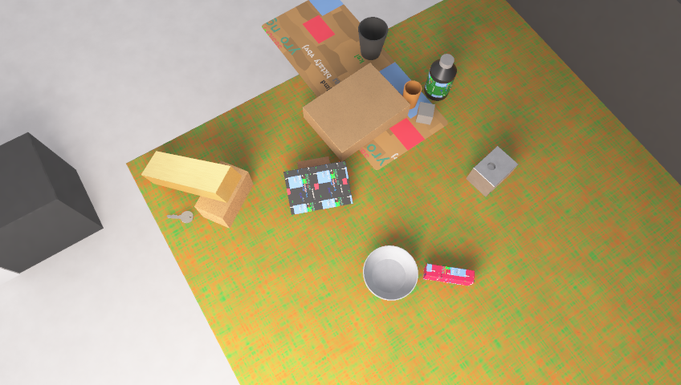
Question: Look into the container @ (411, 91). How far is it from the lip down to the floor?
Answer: Roughly 5.5 cm.

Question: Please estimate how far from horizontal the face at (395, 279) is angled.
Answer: Roughly 0°.

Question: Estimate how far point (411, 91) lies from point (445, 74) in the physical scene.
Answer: Roughly 9.7 cm.

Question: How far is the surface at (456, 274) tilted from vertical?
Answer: Roughly 90°.

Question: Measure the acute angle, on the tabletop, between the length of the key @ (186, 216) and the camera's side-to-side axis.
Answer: Roughly 12°.

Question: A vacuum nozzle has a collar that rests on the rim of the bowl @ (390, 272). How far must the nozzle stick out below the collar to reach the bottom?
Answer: Roughly 3.4 cm.

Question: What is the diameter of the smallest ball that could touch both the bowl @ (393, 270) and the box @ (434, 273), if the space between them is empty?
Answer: Roughly 1.7 cm.

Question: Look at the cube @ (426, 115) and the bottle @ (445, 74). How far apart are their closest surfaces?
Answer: Roughly 3.3 cm.

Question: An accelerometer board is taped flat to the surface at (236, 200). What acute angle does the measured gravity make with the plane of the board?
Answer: Roughly 1°.

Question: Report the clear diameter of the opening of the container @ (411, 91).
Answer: Roughly 3.6 cm.

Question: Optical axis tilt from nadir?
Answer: Roughly 21°.

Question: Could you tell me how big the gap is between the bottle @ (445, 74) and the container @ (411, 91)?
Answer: Roughly 2.7 cm.

